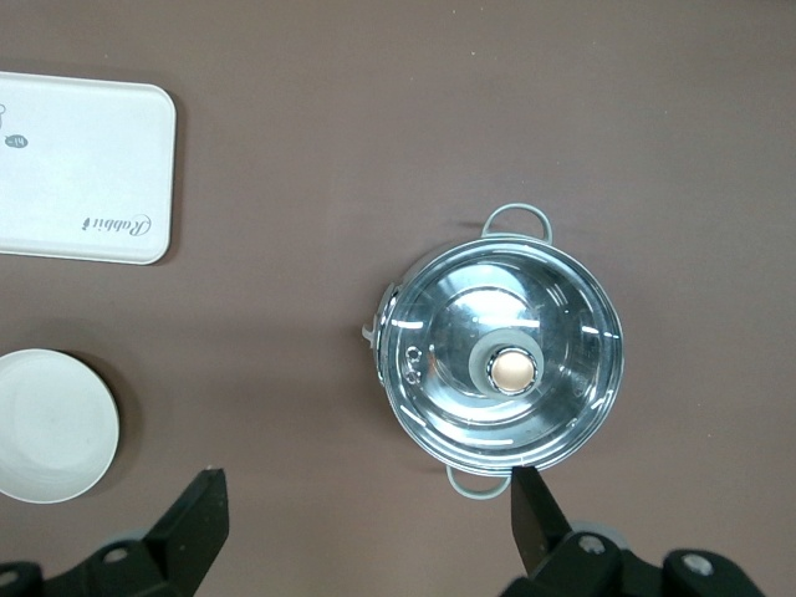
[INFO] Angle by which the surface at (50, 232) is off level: 0 degrees
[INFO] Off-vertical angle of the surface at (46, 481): 64 degrees
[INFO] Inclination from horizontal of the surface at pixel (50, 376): 3 degrees
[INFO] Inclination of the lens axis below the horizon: 86 degrees
